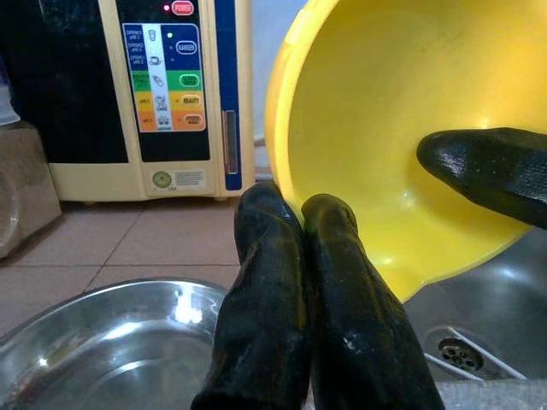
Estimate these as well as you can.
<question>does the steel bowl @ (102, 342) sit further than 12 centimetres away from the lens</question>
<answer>Yes.</answer>
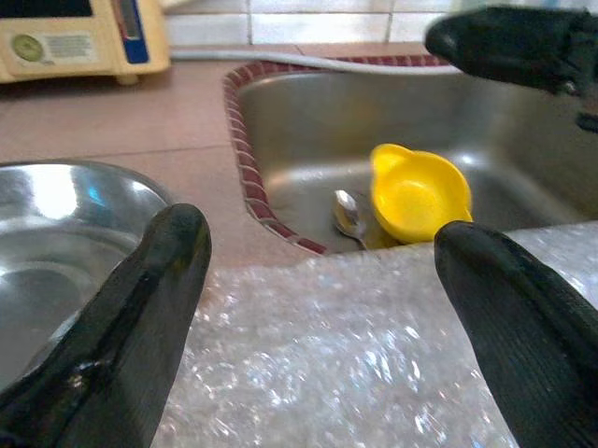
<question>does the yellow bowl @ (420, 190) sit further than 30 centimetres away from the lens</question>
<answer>Yes.</answer>
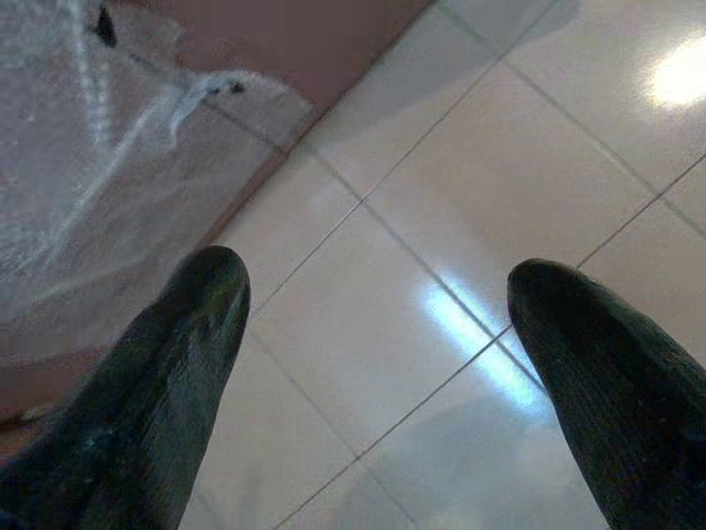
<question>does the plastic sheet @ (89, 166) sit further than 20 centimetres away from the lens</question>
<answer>Yes.</answer>
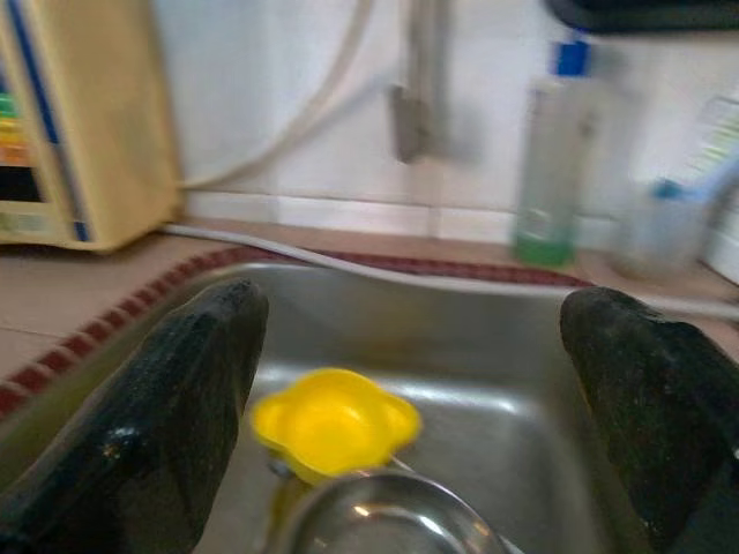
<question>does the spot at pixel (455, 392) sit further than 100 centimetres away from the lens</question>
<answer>No.</answer>
